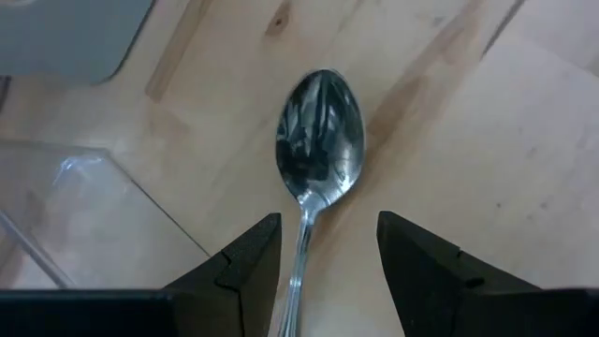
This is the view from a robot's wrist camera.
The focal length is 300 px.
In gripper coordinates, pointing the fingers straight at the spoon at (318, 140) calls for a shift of 0.004m left and 0.028m up.
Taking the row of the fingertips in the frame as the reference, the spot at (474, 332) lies below it.
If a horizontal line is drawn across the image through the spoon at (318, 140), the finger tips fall below it.
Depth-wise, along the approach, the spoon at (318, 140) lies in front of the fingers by 0.012m.
